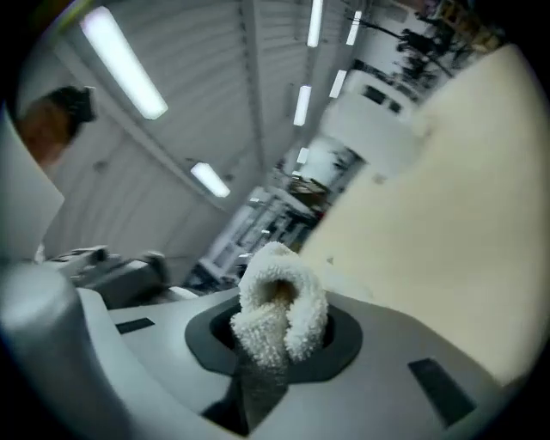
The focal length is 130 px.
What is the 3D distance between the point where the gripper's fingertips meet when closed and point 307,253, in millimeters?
589

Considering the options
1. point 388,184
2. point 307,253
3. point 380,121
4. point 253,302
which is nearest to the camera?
point 253,302

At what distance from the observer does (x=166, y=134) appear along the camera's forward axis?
1.282 metres

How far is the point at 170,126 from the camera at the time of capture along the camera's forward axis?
126.3 cm

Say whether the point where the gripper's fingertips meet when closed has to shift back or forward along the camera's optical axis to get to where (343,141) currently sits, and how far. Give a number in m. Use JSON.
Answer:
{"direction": "forward", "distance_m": 0.201}

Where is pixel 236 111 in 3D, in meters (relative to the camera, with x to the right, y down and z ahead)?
(-0.745, -2.076, 1.959)

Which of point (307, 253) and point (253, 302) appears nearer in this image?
point (253, 302)

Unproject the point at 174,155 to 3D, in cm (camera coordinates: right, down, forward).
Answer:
(-157.1, -103.6, 158.9)

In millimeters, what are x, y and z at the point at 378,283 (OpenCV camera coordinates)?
(147, 88, 150)

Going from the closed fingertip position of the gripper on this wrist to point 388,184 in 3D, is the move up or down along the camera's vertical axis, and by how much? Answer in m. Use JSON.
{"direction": "up", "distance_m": 0.156}

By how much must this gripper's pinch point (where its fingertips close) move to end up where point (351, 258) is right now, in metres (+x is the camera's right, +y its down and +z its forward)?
(0.174, 0.028, 0.158)

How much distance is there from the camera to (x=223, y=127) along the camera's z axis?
199.8cm

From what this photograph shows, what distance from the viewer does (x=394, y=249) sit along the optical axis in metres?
0.160

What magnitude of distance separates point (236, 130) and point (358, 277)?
9.930 ft

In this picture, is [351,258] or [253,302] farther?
[351,258]

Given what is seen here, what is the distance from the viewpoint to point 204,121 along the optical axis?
5.399 feet

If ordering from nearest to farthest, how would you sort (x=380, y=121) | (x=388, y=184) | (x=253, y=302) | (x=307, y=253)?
(x=253, y=302) → (x=380, y=121) → (x=388, y=184) → (x=307, y=253)

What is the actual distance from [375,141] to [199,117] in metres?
2.390

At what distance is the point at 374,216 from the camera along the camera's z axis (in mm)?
274

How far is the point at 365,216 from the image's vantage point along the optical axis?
0.319 meters

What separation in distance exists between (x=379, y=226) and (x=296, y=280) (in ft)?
0.880

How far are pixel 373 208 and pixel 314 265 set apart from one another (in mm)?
269

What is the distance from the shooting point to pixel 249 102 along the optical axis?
202.5 cm

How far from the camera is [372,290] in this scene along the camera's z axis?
152 millimetres

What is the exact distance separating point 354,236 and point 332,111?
323 mm

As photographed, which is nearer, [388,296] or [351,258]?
[388,296]

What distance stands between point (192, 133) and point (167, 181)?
884mm
